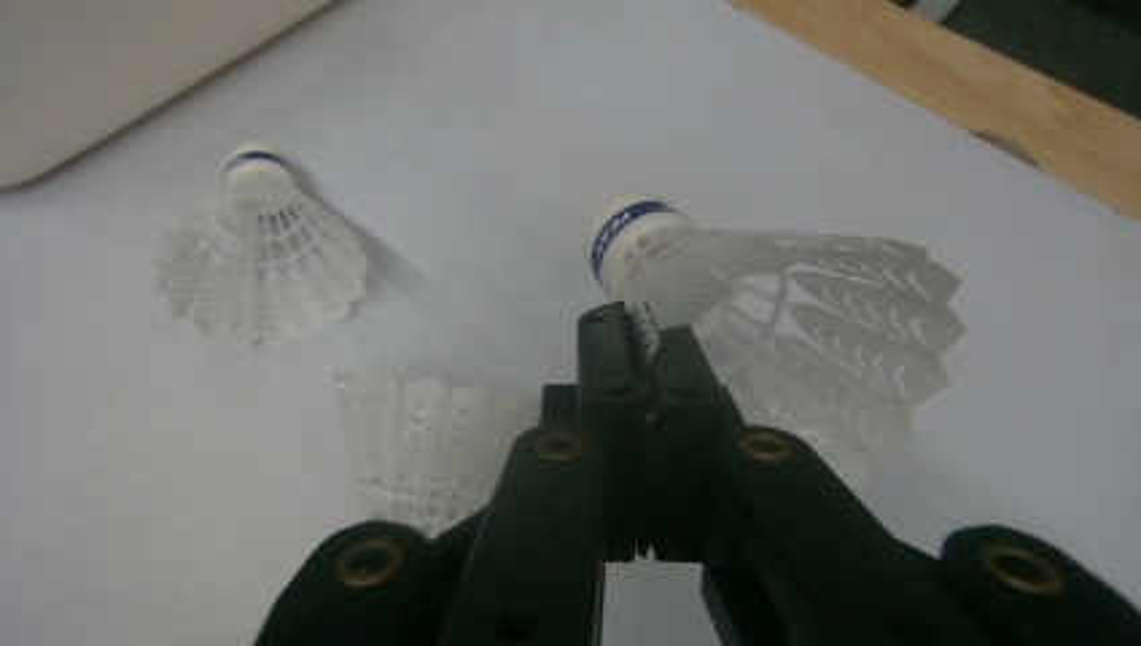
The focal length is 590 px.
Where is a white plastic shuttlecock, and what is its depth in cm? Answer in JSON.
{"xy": [262, 262], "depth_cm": 22.8}
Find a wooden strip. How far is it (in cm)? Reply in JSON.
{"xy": [1032, 114], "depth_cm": 31.6}
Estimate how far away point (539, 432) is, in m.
0.077
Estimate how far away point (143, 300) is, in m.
0.226
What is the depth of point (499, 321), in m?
0.227
